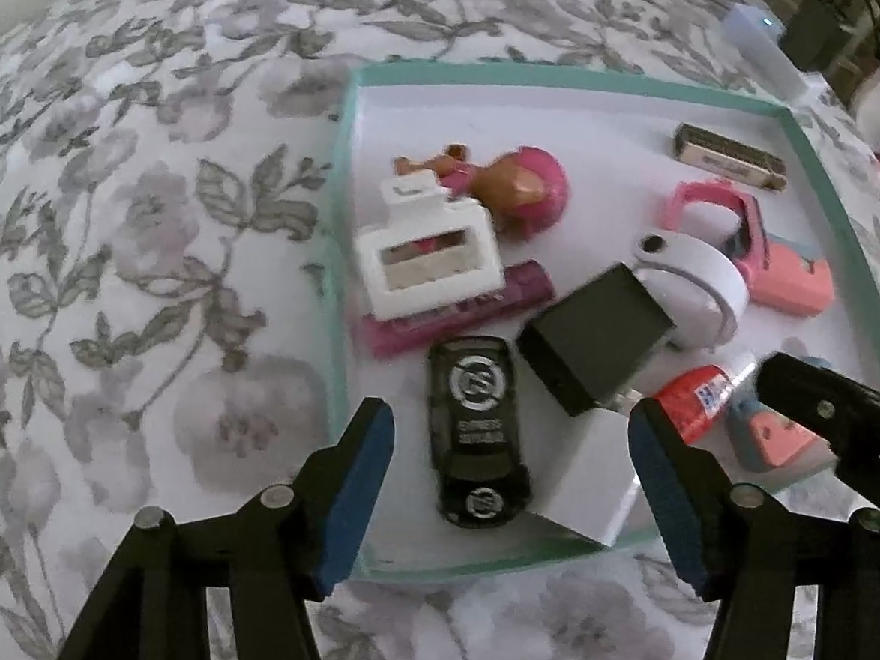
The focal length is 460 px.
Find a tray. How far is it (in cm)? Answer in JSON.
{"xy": [607, 123], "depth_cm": 26.3}
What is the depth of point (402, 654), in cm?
13.4
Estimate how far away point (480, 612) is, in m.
0.147
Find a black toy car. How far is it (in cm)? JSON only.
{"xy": [478, 465], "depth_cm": 15.0}
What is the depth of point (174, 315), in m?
0.174
